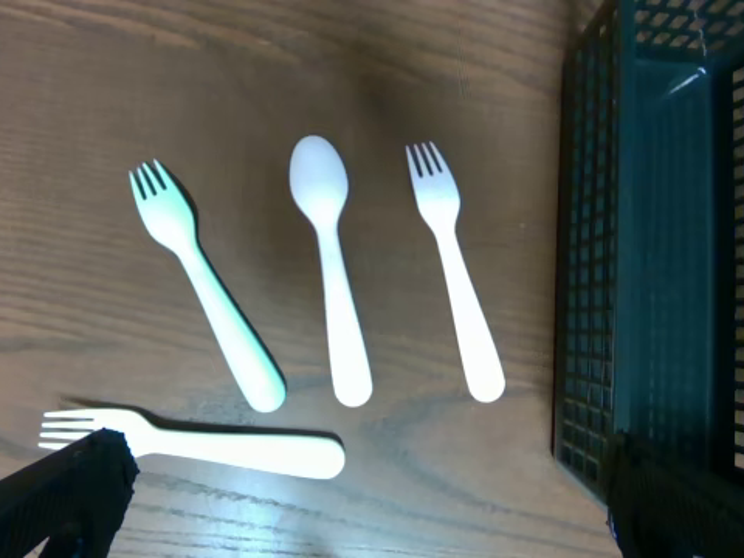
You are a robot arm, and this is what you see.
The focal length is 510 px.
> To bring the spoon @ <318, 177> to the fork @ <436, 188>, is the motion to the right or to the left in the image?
Right
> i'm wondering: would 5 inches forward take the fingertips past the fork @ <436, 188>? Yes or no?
No
